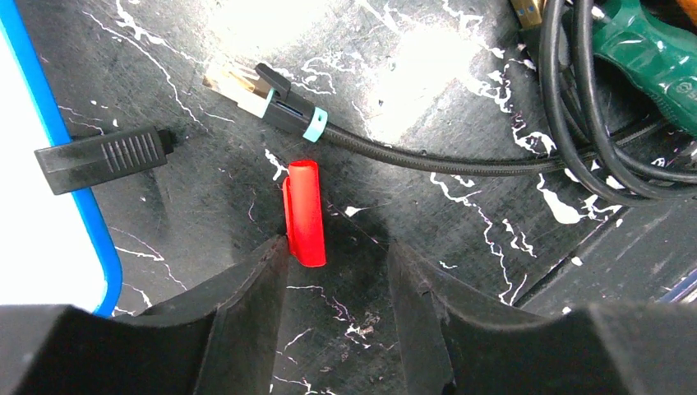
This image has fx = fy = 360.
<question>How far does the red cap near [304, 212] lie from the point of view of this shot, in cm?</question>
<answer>I'd say 13.5 cm.</answer>
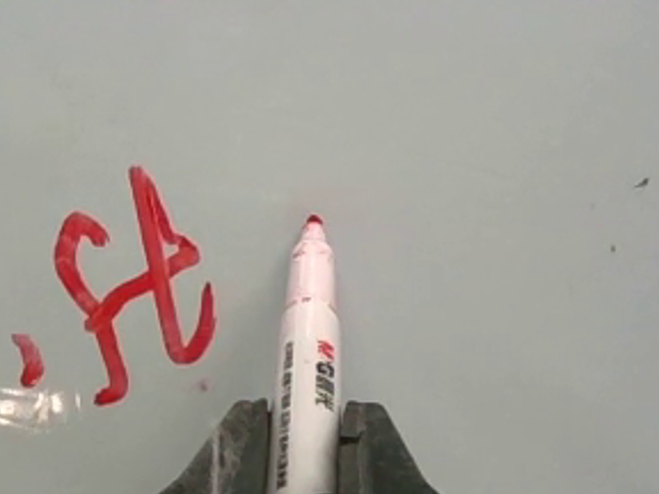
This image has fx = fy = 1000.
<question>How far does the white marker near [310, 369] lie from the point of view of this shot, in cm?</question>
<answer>I'd say 14.5 cm.</answer>
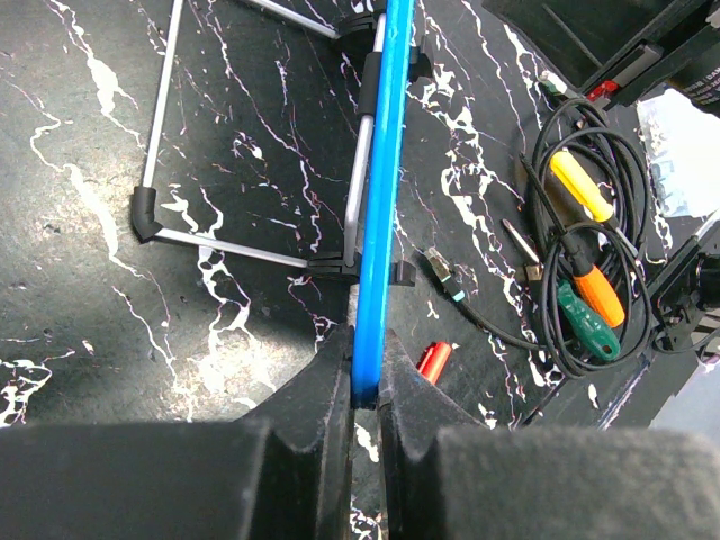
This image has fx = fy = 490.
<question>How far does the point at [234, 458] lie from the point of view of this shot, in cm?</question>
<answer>I'd say 3.8 cm.</answer>
